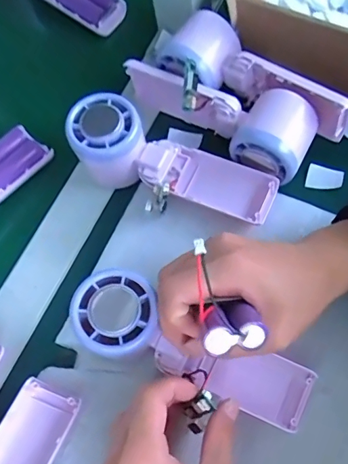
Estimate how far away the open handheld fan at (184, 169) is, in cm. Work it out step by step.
Opposite edges: (66, 116), (264, 221)
Actual span: about 17.3 cm
Apparent span = sqrt((264 - 66)^2 + (221 - 116)^2) = 224 px
Focal length: about 450 px
Distance = focal length * actual span / apparent span = 450 * 17.3 / 224 = 34.8 cm
